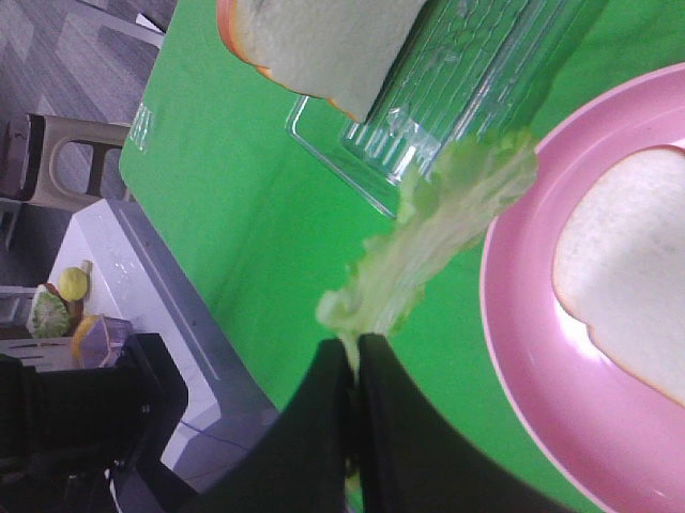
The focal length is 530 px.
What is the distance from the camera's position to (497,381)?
0.32 metres

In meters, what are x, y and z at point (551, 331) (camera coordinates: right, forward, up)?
(0.111, 0.285, -0.050)

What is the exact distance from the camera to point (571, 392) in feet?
0.92

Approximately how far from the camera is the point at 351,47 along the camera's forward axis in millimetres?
357

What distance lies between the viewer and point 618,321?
0.812ft

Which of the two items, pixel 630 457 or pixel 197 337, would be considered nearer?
pixel 630 457

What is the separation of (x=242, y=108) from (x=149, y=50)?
1.78m

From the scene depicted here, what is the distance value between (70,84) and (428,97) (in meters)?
2.66

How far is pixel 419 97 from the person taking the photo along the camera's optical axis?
1.219 feet

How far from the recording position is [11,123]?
172.7 centimetres

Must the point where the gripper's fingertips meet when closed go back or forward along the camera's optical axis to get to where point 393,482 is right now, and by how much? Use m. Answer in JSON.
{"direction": "back", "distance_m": 0.054}

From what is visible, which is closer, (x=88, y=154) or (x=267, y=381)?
(x=267, y=381)

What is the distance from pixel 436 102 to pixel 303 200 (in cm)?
14.0

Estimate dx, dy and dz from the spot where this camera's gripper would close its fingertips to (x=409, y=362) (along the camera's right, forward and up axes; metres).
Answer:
(0.045, 0.237, -0.053)

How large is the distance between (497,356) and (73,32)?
9.477 feet

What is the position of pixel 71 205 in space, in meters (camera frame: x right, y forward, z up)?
(-0.871, 1.734, 0.101)

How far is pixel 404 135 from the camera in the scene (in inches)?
14.81

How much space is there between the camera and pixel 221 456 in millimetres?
1010

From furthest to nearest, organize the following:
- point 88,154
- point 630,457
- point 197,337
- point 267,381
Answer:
point 88,154, point 197,337, point 267,381, point 630,457

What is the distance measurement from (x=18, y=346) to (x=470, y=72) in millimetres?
1103

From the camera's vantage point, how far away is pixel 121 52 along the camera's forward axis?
2.23 meters

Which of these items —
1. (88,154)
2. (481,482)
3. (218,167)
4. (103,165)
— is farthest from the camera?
(88,154)

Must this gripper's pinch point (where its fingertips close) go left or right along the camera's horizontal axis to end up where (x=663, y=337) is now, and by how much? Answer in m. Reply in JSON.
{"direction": "right", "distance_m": 0.137}

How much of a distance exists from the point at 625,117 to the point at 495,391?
167 mm

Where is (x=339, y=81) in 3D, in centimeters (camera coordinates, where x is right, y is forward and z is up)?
(-0.2, 36.5, 10.6)

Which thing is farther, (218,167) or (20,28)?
(20,28)

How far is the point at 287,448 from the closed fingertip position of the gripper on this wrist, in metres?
0.05
